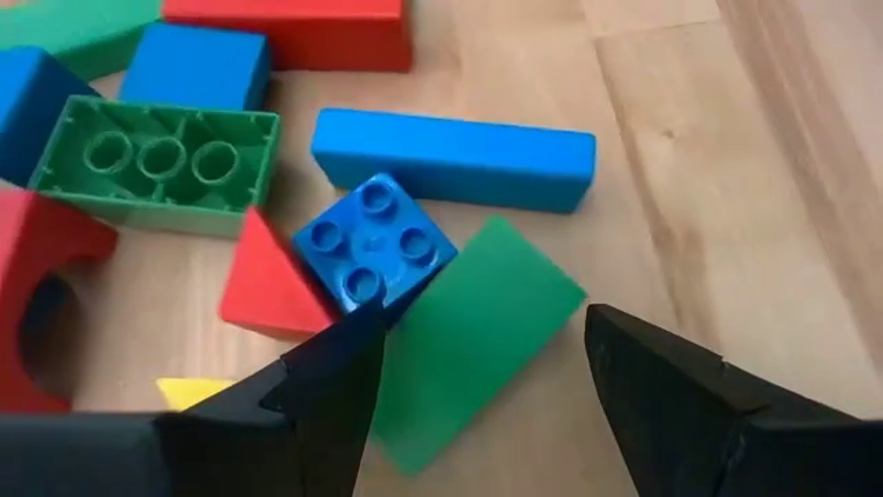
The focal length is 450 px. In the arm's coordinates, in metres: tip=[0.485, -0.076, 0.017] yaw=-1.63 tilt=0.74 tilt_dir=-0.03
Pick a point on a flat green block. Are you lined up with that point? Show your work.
Flat green block: at (478, 340)
Going straight down, the gripper lands at: (486, 330)
Error right in the picture: about -0.002 m
Error up in the picture: about -0.003 m
Picture right, in the arm's axes = (cos(yaw), sin(yaw)) = (cos(-1.63), sin(-1.63)) = (-0.059, -0.998)
Picture up, in the arm's axes = (-sin(yaw), cos(yaw)) = (0.998, -0.059)
Move = error right * picture right + error up * picture up = -0.002 * (-0.059, -0.998) + (-0.003) * (0.998, -0.059) = (-0.003, 0.002) m
Goal = tip + move = (0.485, -0.076) + (-0.003, 0.002) = (0.482, -0.074) m
Length of the move = sqrt((-0.003)^2 + 0.002^2) = 0.004 m
Lined up (within 0.02 m)? 0.004 < 0.02, so yes
